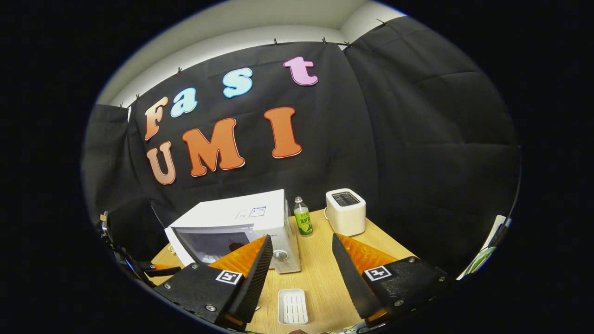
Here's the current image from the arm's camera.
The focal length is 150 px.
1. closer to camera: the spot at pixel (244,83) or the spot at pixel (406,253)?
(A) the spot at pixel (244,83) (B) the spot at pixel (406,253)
B
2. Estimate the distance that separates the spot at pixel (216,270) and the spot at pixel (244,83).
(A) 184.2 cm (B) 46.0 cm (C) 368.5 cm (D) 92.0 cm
D
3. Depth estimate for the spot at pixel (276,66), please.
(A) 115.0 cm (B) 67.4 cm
B
